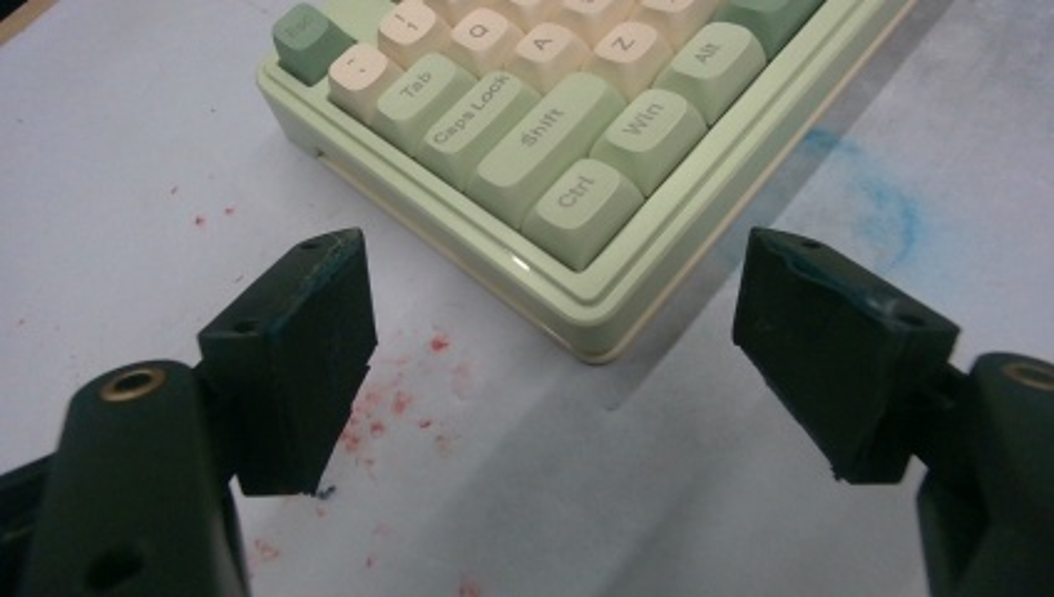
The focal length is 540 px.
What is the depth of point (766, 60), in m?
0.129
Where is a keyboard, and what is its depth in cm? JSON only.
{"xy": [565, 130], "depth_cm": 12.3}
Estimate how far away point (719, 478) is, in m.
0.110
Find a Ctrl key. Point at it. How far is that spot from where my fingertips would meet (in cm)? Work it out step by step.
Where the fingertips would meet: pixel (551, 275), depth: about 10.8 cm
Ctrl key: pixel (587, 205), depth: about 11.3 cm
Ahead = object depth - fingertip depth = 11.3 - 10.8 = 0.5 cm
Right of the fingertips: about 0.8 cm
Down from the fingertips: about -1.5 cm
Distance = sqrt(ahead^2 + right^2 + down^2) = sqrt(0.5^2 + 0.8^2 + (-1.5)^2) = 1.8 cm
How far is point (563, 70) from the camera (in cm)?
13.5
